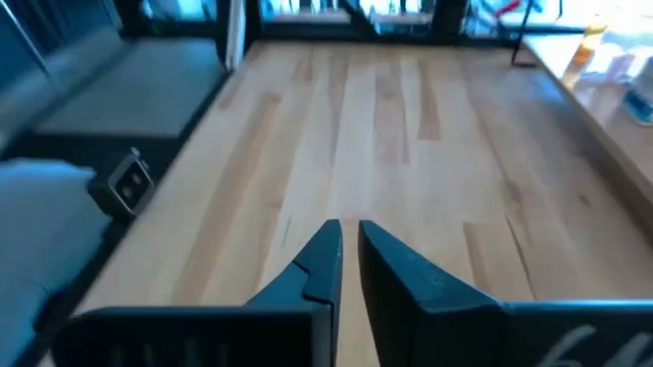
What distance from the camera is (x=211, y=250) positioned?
0.985ft

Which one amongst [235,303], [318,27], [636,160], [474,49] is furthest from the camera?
[318,27]

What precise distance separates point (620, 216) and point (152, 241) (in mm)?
442

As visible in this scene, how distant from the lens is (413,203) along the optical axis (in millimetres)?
334

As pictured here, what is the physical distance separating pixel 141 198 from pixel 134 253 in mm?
55

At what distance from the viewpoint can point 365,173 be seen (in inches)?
14.48

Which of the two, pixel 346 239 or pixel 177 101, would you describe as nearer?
pixel 346 239

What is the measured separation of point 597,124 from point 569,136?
0.06m

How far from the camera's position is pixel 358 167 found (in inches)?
14.77

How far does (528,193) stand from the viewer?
0.34 metres

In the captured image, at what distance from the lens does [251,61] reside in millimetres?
580

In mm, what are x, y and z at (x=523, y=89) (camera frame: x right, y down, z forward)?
(292, -141, 487)

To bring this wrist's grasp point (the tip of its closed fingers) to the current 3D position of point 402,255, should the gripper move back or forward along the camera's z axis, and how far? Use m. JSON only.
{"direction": "back", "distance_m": 0.030}

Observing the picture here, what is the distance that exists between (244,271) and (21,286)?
0.19m

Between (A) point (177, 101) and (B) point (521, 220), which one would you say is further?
(A) point (177, 101)

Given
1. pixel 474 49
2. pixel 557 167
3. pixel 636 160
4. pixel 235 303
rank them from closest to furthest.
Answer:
pixel 235 303
pixel 636 160
pixel 557 167
pixel 474 49

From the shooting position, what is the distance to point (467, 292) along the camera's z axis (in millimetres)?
62

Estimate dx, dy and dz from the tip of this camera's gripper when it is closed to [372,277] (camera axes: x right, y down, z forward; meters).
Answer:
(0.002, 0.005, -0.024)

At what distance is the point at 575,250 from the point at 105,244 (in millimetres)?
424

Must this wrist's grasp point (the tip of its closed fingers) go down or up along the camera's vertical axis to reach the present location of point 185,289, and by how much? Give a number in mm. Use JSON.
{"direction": "down", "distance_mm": 67}

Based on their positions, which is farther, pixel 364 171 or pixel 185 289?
pixel 364 171

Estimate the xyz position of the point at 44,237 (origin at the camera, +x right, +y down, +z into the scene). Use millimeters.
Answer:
(-267, 50, 314)

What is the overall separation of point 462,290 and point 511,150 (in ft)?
1.25

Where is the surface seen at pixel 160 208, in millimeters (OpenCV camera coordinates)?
(-168, 24, 339)

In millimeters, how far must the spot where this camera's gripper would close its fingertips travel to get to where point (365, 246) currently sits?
19

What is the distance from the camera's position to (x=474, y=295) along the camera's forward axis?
6.1 centimetres

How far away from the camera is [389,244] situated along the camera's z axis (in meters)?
0.09
